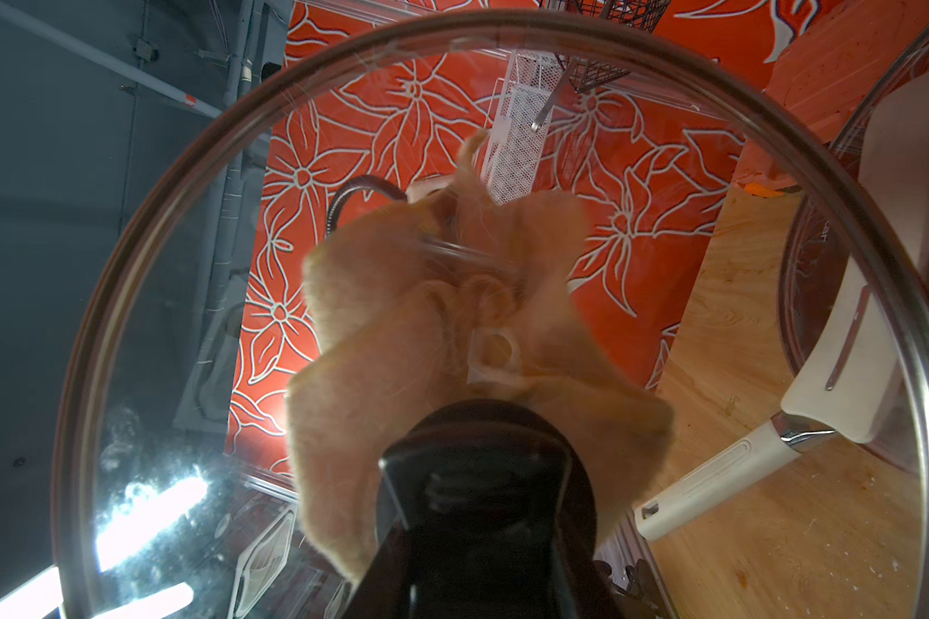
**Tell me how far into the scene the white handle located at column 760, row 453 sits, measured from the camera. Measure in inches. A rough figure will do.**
Maybe 12 inches.

